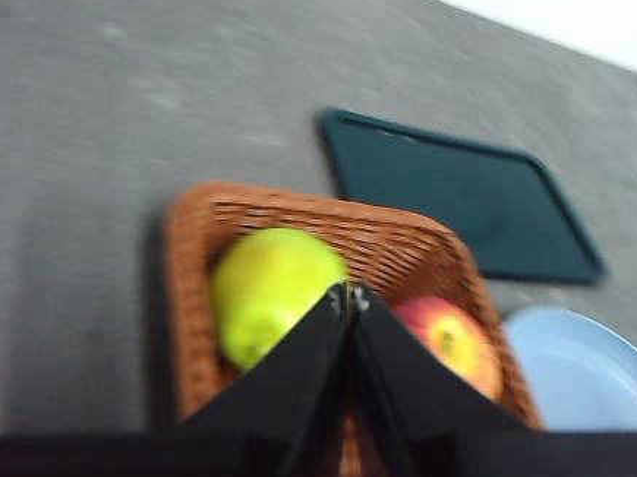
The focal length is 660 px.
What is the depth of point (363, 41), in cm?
70.5
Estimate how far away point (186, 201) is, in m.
0.346
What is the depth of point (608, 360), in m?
0.519
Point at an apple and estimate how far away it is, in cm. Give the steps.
Location: (454, 343)
Edge pixels: (413, 302), (501, 380)
Size in the image = √((501 − 413)² + (380 − 302)²) = 118 px
Physical size ≈ 6.0 cm
Distance from the camera = focal length × physical size / size in the image = 660 × 6.0 / 118 = 33.6 cm
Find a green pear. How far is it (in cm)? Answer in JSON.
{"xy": [268, 284], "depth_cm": 31.2}
